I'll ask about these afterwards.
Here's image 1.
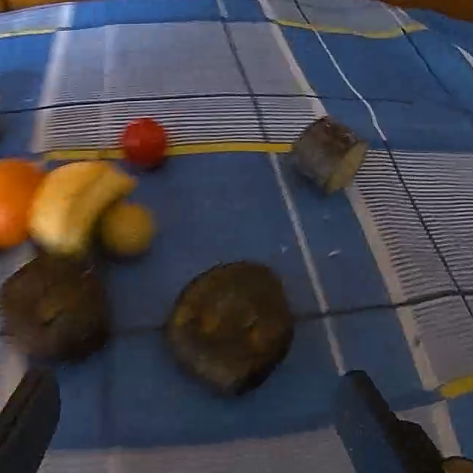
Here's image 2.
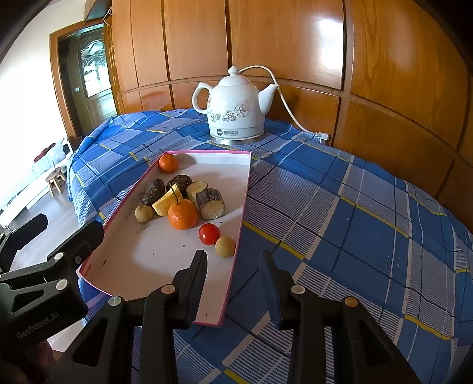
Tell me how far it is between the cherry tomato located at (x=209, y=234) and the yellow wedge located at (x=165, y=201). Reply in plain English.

Roughly 8.1cm.

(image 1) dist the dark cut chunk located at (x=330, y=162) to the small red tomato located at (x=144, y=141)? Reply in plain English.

My estimate is 9.4cm.

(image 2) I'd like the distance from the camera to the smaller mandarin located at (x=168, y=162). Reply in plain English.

I'd say 33.0cm.

